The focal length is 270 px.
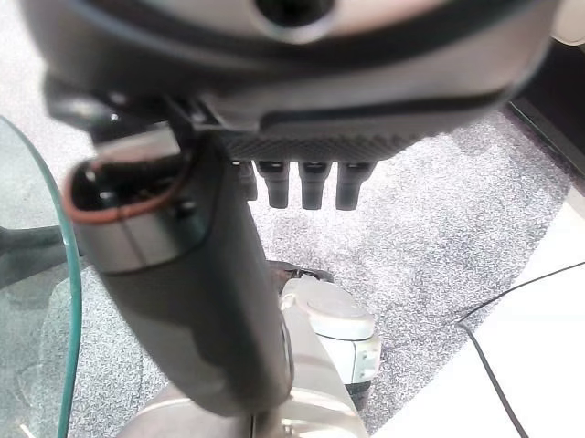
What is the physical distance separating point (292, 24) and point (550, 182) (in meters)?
0.843

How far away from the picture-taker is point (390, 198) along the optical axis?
626 millimetres

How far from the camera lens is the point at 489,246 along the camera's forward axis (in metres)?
0.618

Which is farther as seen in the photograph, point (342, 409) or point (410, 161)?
point (410, 161)

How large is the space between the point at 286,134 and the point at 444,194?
0.669 m

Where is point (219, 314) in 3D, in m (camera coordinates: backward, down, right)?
(-0.064, 0.020, -0.016)

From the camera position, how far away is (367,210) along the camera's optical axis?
24.50 inches

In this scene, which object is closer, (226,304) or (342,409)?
(226,304)

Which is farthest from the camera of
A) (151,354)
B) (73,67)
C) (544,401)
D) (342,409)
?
(544,401)

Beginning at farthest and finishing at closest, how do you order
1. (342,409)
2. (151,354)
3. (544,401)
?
1. (544,401)
2. (342,409)
3. (151,354)

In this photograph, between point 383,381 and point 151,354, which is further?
point 383,381

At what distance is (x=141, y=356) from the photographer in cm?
59.9

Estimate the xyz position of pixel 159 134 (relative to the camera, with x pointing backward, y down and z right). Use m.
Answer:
(-0.051, -0.017, -0.024)

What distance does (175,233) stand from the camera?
0.163ft

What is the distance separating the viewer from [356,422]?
12.4 centimetres

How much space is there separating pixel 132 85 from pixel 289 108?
0.027 metres

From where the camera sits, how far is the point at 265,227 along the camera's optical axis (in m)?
0.616

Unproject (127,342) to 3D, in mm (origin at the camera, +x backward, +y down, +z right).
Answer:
(-604, 249, -355)

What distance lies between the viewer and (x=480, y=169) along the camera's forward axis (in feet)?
2.089

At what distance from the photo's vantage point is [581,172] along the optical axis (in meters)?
0.607

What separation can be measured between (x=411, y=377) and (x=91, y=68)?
703mm

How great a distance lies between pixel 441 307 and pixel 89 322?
2.524 ft

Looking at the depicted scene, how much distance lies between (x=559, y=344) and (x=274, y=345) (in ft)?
2.647
